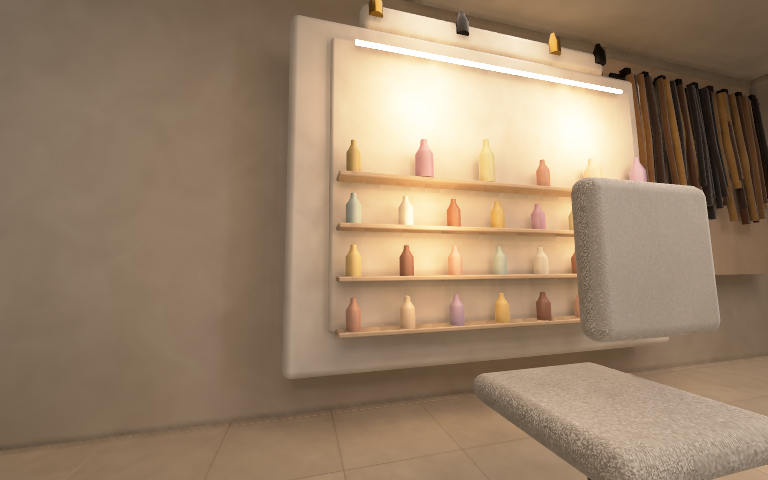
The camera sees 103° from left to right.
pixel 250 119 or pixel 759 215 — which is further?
pixel 759 215

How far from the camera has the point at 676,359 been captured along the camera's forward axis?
286.7 centimetres

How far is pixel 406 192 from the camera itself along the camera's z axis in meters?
1.967

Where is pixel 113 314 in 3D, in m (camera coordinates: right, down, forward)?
(-1.564, 0.431, 1.775)

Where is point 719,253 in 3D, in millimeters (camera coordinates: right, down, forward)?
(3150, 127, 2883)

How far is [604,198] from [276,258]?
5.882ft

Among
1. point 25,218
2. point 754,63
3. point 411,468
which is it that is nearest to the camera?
point 411,468

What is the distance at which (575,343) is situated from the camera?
2230mm

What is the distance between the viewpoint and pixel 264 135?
2.099m

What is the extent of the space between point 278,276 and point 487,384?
1500 mm

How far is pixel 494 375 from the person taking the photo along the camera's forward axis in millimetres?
986

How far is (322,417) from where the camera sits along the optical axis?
192.4 cm

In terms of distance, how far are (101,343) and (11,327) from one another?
0.425m

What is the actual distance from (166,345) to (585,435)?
2098mm

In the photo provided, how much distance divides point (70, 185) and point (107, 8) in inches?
45.26

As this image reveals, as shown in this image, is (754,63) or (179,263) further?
(754,63)

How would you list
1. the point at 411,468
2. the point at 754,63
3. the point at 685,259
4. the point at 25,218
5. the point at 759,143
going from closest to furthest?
1. the point at 685,259
2. the point at 411,468
3. the point at 25,218
4. the point at 759,143
5. the point at 754,63

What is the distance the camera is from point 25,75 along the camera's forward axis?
178.2 centimetres

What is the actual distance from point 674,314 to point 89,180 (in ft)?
9.185

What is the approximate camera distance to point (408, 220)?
1.812 m

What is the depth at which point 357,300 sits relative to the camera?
1815mm

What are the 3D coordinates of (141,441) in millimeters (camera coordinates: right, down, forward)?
(-1316, 1094, 1666)

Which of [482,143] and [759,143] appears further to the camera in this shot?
[759,143]
